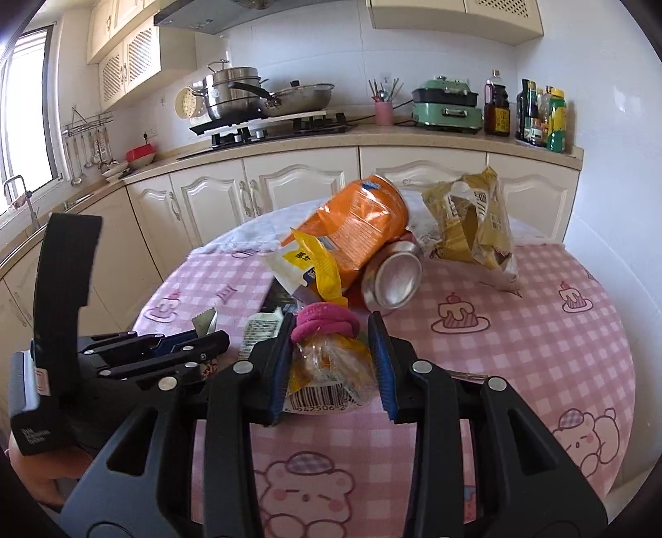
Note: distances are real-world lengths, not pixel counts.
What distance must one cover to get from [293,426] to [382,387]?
0.09m

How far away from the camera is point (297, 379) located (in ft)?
0.32

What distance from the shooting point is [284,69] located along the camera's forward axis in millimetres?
1075

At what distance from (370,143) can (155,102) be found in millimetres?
1695

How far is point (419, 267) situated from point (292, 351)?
5.48 inches

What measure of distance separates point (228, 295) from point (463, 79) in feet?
4.44

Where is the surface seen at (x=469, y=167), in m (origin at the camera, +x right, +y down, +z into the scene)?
(0.420, -0.269, 0.674)

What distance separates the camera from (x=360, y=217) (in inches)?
7.42

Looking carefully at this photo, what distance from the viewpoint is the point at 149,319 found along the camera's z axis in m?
0.23

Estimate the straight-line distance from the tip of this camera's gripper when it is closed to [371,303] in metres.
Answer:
0.07

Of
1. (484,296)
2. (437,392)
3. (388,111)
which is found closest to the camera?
(437,392)

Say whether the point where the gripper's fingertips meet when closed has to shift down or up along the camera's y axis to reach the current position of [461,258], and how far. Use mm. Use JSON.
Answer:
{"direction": "up", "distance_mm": 34}

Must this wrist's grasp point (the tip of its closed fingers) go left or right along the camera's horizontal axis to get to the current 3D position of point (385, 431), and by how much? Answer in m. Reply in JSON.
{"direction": "right", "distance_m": 0.031}

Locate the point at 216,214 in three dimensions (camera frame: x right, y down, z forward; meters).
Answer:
(-0.484, -0.167, 0.976)

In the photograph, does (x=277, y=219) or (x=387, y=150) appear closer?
(x=277, y=219)

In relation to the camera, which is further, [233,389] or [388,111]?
[388,111]

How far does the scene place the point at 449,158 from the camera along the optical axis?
676 mm

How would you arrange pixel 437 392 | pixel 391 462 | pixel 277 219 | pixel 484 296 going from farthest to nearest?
pixel 277 219, pixel 484 296, pixel 391 462, pixel 437 392

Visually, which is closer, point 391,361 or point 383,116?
point 391,361

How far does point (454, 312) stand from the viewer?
0.20 meters

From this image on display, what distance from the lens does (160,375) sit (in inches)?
3.79

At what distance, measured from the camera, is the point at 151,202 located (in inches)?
40.20

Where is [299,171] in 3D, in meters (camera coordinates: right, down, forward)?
(-0.108, -0.276, 0.805)

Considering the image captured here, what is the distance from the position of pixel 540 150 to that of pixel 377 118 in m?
0.71

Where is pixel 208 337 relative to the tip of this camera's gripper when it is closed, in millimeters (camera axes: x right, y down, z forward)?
(-92, 23, 35)

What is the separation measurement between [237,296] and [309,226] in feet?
0.35

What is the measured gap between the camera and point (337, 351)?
3.92 inches
